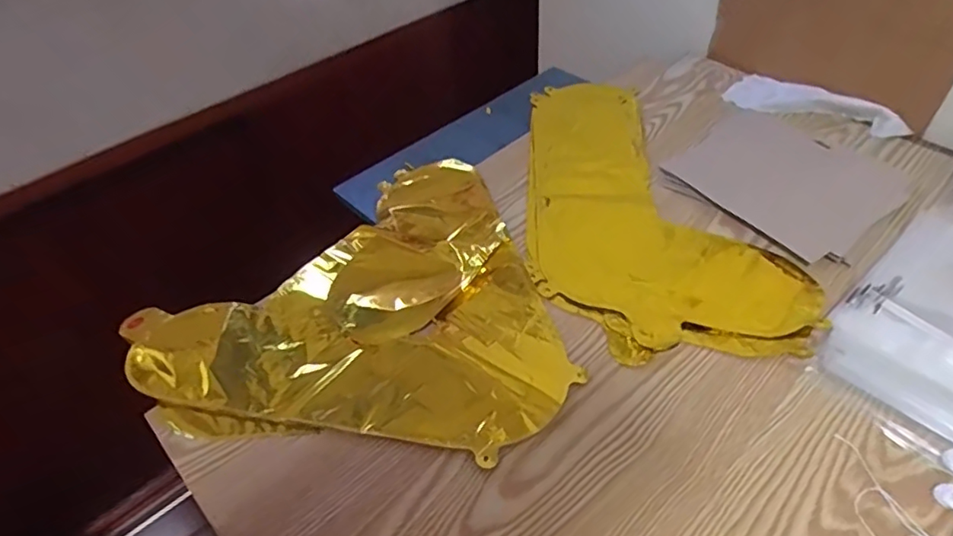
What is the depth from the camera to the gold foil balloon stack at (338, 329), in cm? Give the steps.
Edge pixels: (134, 389), (492, 199)
Real size across the line of sight ≈ 37.7 cm
Size in the image = √((492 − 134)² + (389 − 199)²) = 405 px
Focal length ≈ 580 px
Distance = focal length × real size / size in the image = 580 × 37.7 / 405 = 54.0 cm
